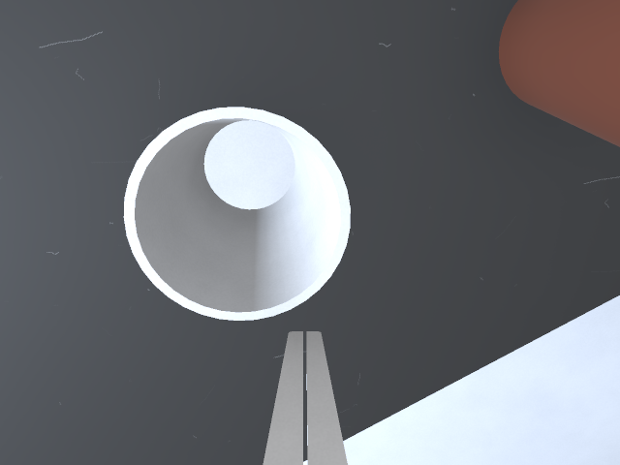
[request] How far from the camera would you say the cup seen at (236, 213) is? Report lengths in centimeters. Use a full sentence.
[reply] Relative to the camera, the cup seen at (236, 213) sits at a depth of 21.5 centimeters.
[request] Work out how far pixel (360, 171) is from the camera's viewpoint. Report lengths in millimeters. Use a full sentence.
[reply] From the viewpoint of this photo, pixel (360, 171) is 223 millimeters away.
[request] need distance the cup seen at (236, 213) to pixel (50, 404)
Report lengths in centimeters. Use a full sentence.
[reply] Measured in 3D, the distance from the cup seen at (236, 213) to pixel (50, 404) is 14.7 centimeters.
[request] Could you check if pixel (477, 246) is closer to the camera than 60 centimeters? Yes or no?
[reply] Yes.
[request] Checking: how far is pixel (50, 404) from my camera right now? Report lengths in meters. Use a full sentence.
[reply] Pixel (50, 404) appears at a camera distance of 0.253 meters.
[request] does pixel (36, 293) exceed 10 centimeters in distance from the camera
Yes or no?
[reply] Yes.
